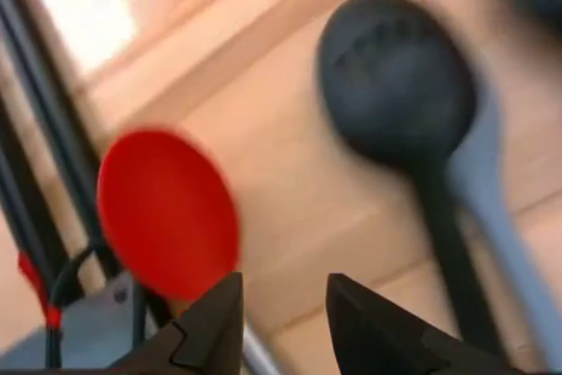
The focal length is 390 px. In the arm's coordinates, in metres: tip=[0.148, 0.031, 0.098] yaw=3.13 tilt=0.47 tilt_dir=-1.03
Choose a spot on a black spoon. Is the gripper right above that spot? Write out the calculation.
Black spoon: at (399, 84)
Spot straight below the gripper: (324, 263)
Error right in the image ≈ 0.042 m
Error up in the image ≈ 0.094 m
Image right, in the arm's axes = (cos(yaw), sin(yaw)) = (cos(3.13), sin(3.13)) = (-1.000, 0.012)
Image up, in the arm's axes = (-sin(yaw), cos(yaw)) = (-0.012, -1.000)
Move = error right × image right + error up × image up = 0.042 × (-1.000, 0.012) + 0.094 × (-0.012, -1.000) = (-0.043, -0.093) m
Target = tip + move = (0.148, 0.031) + (-0.043, -0.093) = (0.105, -0.062) m
Distance to move = √((-0.043)² + (-0.093)²) = 0.102 m
Lined up (within 0.02 m)? 0.102 ≥ 0.02, so no
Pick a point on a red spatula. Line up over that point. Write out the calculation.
Red spatula: at (167, 212)
Spot straight below the gripper: (324, 263)
Error right in the image ≈ -0.084 m
Error up in the image ≈ 0.030 m
Image right, in the arm's axes = (cos(yaw), sin(yaw)) = (cos(3.13), sin(3.13)) = (-1.000, 0.012)
Image up, in the arm's axes = (-sin(yaw), cos(yaw)) = (-0.012, -1.000)
Move = error right × image right + error up × image up = -0.084 × (-1.000, 0.012) + 0.030 × (-0.012, -1.000) = (0.084, -0.031) m
Target = tip + move = (0.148, 0.031) + (0.084, -0.031) = (0.232, 0.000) m
Distance to move = √(0.084² + (-0.031)²) = 0.090 m
Lined up before moving (within 0.02 m)? 0.090 ≥ 0.02, so no
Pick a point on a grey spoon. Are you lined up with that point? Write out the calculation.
Grey spoon: at (488, 157)
Spot straight below the gripper: (324, 263)
Error right in the image ≈ 0.087 m
Error up in the image ≈ 0.056 m
Image right, in the arm's axes = (cos(yaw), sin(yaw)) = (cos(3.13), sin(3.13)) = (-1.000, 0.012)
Image up, in the arm's axes = (-sin(yaw), cos(yaw)) = (-0.012, -1.000)
Move = error right × image right + error up × image up = 0.087 × (-1.000, 0.012) + 0.056 × (-0.012, -1.000) = (-0.088, -0.055) m
Target = tip + move = (0.148, 0.031) + (-0.088, -0.055) = (0.060, -0.024) m
Distance to move = √((-0.088)² + (-0.055)²) = 0.104 m
Lined up (within 0.02 m)? 0.104 ≥ 0.02, so no
